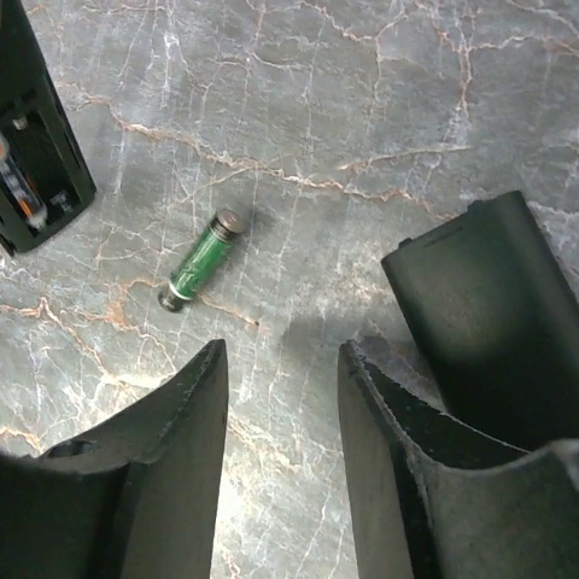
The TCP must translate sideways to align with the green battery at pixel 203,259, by 2.5 cm left.
